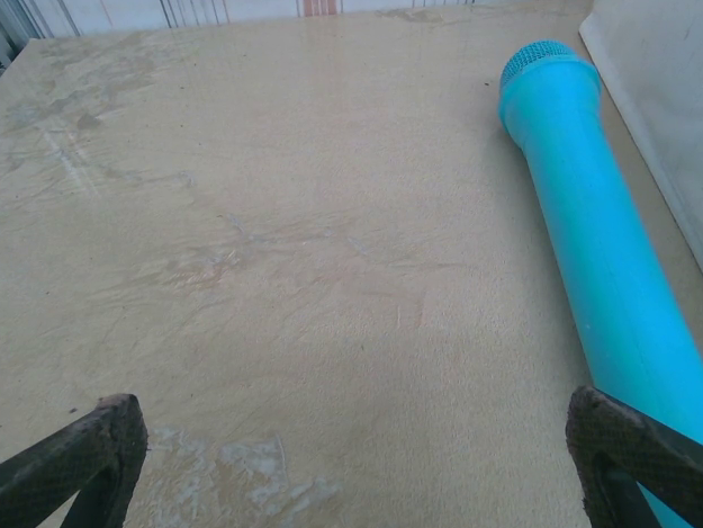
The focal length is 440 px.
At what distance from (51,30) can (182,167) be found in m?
0.256

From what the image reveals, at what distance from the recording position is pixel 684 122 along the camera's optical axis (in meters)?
0.201

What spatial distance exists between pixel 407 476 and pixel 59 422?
0.130 meters

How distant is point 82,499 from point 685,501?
0.102 meters

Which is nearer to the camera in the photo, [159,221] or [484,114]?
[159,221]

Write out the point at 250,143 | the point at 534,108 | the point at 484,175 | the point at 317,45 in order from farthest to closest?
1. the point at 317,45
2. the point at 250,143
3. the point at 484,175
4. the point at 534,108

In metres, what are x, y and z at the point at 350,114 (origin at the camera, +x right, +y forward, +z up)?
(-0.001, 0.273, 0.094)

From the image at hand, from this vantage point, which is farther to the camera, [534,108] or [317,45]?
[317,45]

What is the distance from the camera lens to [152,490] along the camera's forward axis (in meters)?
0.147

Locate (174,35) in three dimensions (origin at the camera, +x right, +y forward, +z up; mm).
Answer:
(-145, 353, 187)

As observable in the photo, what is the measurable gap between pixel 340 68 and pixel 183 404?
24.5 centimetres

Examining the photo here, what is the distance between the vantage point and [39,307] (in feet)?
0.639

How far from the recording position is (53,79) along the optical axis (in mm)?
321

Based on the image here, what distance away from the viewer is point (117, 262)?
209mm

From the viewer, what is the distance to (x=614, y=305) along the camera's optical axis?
0.150 meters

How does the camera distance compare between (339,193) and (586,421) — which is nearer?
(586,421)

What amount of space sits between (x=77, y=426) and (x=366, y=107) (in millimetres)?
244

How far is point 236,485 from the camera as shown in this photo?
0.147 metres

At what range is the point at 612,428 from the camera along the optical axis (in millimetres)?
80

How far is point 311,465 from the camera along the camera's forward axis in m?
0.149

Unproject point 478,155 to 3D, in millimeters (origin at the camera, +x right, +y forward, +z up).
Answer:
(70, 243, 60)

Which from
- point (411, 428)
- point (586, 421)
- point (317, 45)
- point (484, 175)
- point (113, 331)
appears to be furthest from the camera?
point (317, 45)

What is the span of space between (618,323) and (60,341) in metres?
0.217
